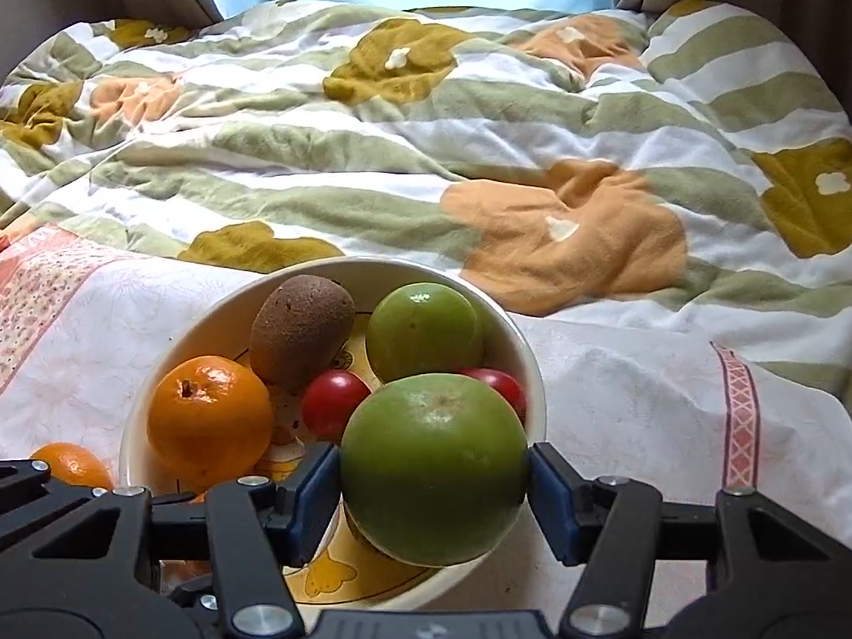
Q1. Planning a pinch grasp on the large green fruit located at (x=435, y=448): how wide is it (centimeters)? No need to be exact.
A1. 4 cm

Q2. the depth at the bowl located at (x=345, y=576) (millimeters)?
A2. 226 mm

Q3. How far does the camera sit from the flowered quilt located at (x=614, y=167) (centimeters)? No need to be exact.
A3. 68 cm

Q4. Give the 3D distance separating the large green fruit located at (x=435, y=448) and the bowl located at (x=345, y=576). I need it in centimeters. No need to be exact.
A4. 14 cm

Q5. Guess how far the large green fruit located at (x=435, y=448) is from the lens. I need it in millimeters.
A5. 124 mm

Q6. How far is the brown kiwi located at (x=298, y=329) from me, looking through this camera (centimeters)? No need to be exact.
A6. 27 cm

